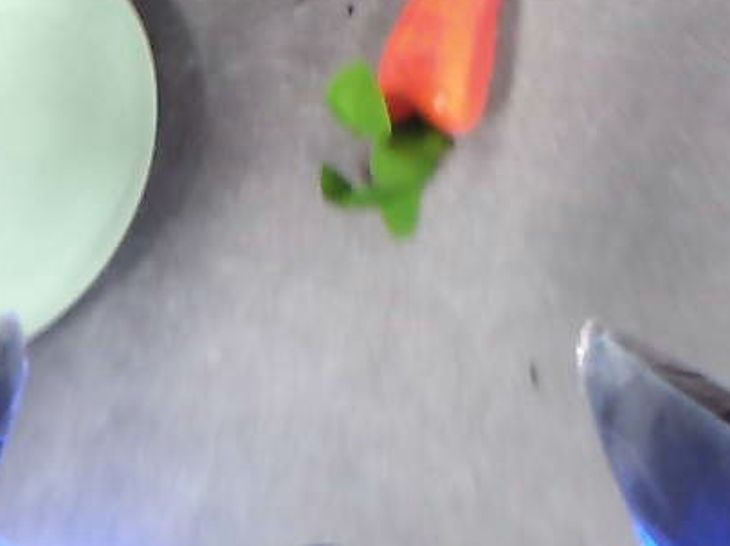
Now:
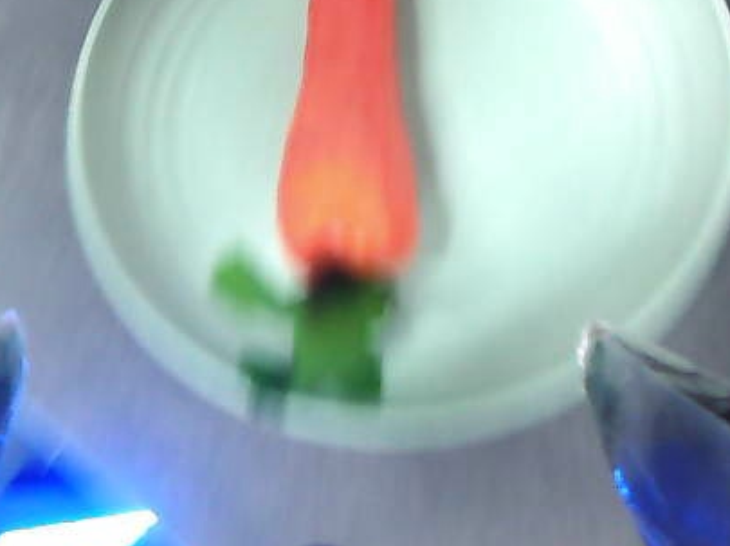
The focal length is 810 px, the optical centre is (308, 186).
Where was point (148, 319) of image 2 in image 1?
out of view
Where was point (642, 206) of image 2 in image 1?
[137, 137]
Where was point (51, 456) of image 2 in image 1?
out of view
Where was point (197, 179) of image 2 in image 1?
out of view
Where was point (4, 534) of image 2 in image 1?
on the gripper
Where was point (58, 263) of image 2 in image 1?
out of view
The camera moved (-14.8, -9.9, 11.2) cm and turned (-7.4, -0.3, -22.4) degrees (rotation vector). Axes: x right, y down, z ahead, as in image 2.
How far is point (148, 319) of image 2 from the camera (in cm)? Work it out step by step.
Same point in image 1: out of view, so can't triangulate
Depth by eye ≈ 24.9 cm
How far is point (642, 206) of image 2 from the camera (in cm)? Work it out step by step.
Same point in image 1: (137, 137)
Lens distortion: small
Without the rotation = (137, 137) rotated by (7.4, 0.3, 22.4) degrees = (190, -29)
Disparity in x = 190 − 642 = -452 px
Pixels from centre = 190 − 308 = -118 px
Depth = (focal length × move right − pixels from centre × move ahead) / disparity = (810 × (-14.8) − (-118) × 11.2) / (-452) = (-11988 − (-1321.6)) / (-452) = -10666.4 / (-452) = 23.6 cm
